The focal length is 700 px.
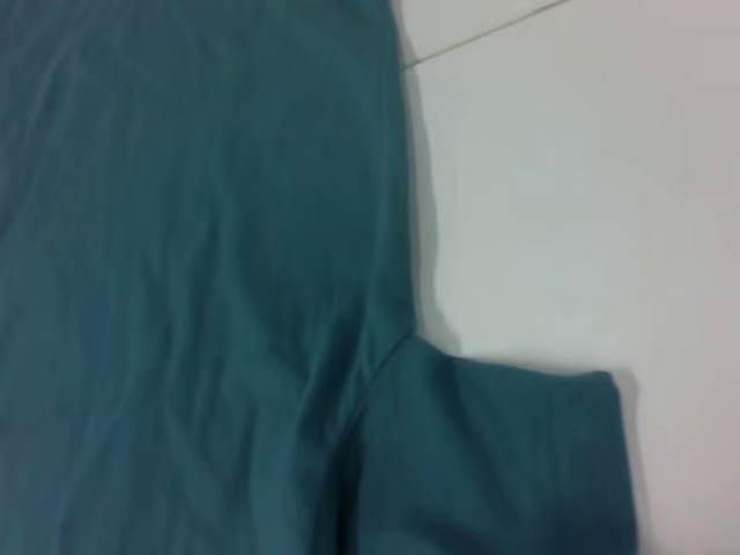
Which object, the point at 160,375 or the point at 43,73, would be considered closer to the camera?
the point at 160,375

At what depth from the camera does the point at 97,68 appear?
443 mm

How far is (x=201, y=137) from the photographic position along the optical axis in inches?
14.68

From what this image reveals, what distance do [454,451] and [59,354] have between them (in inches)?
8.16

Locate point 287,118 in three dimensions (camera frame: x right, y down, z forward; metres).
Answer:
(-0.045, -0.081, 0.352)

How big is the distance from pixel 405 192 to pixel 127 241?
5.98 inches

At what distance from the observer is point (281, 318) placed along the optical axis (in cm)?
29.6

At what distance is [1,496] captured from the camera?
31.5cm

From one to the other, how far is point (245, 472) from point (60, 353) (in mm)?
129

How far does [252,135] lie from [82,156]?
0.388ft

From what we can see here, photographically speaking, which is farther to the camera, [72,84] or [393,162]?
[72,84]

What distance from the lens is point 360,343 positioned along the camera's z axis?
275mm

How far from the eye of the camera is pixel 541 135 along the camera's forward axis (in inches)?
11.24

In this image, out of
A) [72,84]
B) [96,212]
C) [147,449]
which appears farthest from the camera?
[72,84]

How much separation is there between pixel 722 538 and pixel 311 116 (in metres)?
0.25

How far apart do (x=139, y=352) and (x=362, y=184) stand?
0.13 metres

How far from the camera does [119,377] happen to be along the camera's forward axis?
0.32 m

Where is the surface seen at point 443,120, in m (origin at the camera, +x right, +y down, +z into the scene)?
(0.029, -0.070, 0.310)

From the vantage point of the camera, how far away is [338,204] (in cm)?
31.2

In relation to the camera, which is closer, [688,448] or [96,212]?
[688,448]

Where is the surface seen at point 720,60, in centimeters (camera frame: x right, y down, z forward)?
(13.0, -8.3, 26.8)

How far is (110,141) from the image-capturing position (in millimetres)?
403

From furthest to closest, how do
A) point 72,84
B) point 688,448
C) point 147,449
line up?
point 72,84 > point 147,449 > point 688,448
